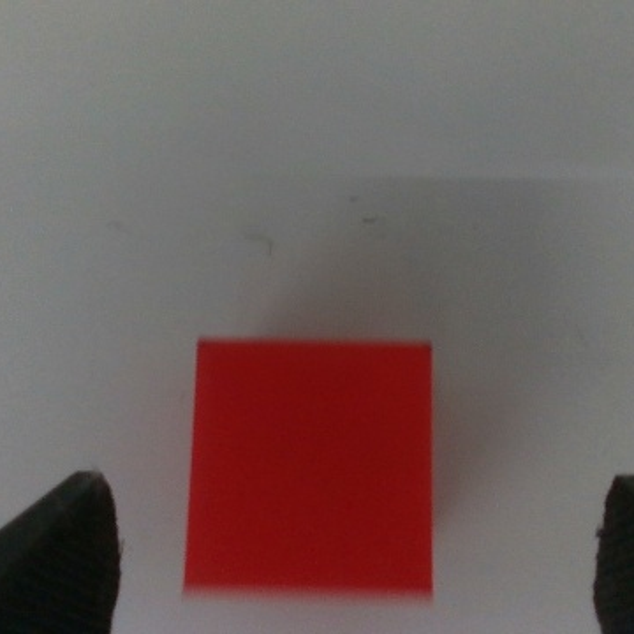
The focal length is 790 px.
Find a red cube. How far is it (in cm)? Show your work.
Pixel: (310, 442)
Edges: (308, 590), (314, 341)
Span in the image = sqrt((314 - 308)^2 + (590 - 341)^2) = 249 px
True span: about 5.0 cm
Depth = focal length * true span / span in the image = 790 * 5.0 / 249 = 15.9 cm
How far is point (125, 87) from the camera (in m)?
0.230
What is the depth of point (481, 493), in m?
0.207
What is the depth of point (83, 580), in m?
0.103
